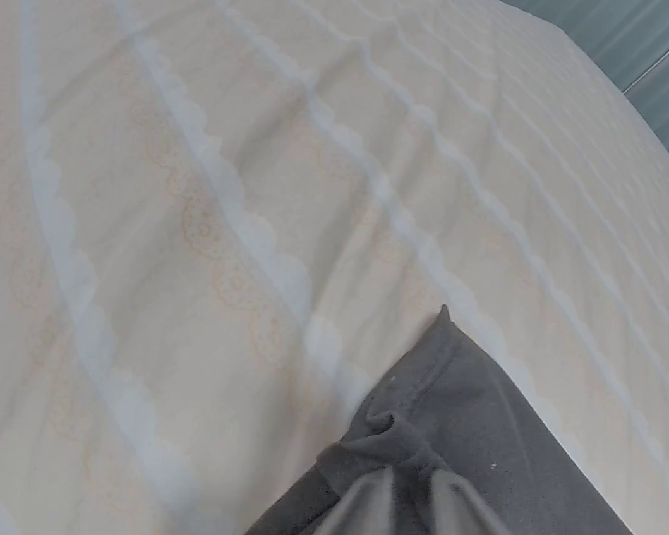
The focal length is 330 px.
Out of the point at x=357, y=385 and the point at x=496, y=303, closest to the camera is the point at x=357, y=385.
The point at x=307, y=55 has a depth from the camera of 226 mm.
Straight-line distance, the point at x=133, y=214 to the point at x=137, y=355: 61 mm.
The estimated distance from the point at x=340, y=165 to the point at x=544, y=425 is 176 mm.
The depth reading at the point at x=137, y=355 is 113 mm.
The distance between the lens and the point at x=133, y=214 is 137 mm.
